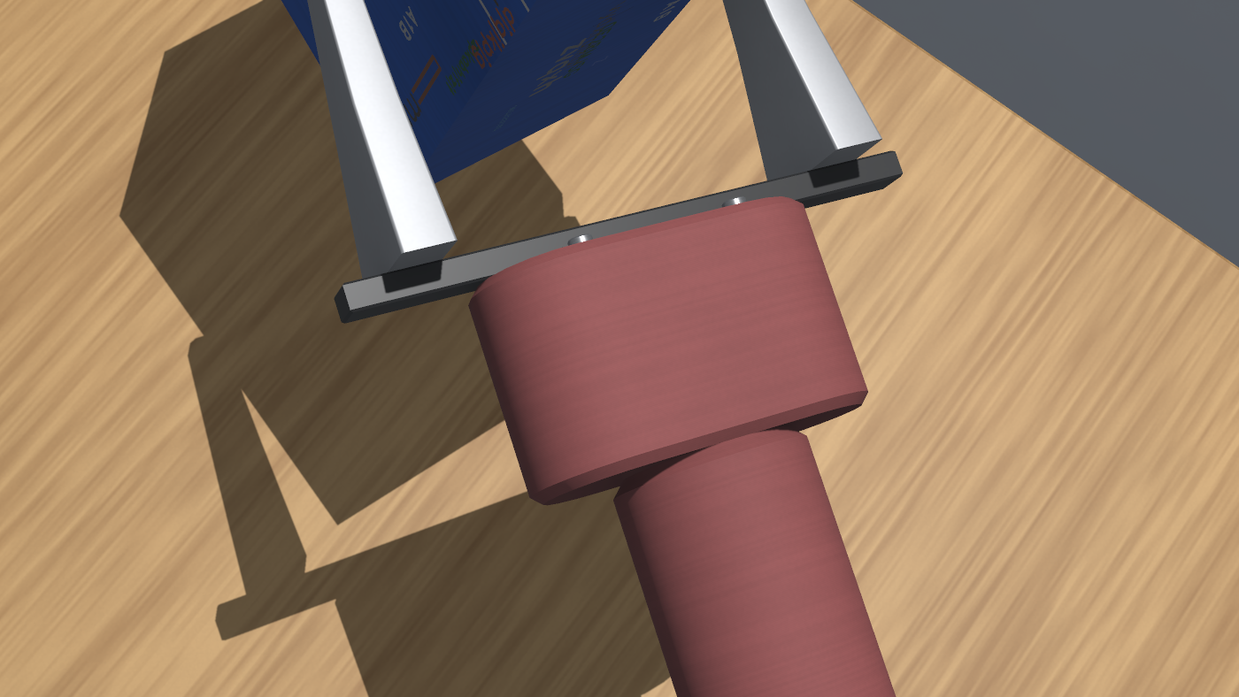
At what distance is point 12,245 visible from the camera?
1.651 ft

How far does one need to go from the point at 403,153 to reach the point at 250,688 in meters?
0.170

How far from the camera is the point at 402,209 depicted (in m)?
0.359

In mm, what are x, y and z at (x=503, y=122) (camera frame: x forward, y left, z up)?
(444, 27, 53)

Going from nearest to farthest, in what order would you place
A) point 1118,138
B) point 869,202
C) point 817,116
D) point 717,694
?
point 717,694, point 817,116, point 869,202, point 1118,138

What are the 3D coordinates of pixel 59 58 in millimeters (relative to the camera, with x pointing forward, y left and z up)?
(522, 153, 79)

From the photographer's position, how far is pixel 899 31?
0.976m

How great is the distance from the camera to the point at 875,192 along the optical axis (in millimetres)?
536

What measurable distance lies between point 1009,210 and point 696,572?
0.216 m

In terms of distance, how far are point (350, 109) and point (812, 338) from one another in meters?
0.101

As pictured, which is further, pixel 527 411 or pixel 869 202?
pixel 869 202

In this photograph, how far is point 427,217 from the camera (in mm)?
360

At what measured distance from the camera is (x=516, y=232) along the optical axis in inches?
20.48

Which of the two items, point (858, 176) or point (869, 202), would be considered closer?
point (858, 176)

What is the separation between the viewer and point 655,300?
0.367 m

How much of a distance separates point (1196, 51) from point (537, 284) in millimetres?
565

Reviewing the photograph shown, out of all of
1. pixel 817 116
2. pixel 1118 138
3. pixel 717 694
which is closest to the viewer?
pixel 717 694

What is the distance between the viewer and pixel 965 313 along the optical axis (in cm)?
52.7

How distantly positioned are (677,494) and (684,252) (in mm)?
47

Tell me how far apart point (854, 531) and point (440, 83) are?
172mm

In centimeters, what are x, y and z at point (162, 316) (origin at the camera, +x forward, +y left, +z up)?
(50.1, 12.0, 0.8)

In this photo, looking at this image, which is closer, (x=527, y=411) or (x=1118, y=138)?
(x=527, y=411)

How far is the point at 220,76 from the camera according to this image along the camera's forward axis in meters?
0.526
